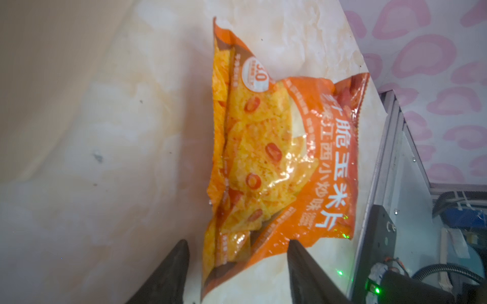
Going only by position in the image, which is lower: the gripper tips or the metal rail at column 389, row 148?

The gripper tips

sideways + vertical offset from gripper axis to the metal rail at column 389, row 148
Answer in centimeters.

27.0 centimeters to the right and 3.9 centimeters down

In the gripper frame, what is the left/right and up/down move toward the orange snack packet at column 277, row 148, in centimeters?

1.9 centimeters to the right and 5.4 centimeters up

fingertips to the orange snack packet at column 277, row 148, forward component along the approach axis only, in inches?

About 0.3 inches

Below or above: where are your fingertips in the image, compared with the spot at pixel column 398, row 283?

Above

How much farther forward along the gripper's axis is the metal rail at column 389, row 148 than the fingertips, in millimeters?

About 203 millimeters

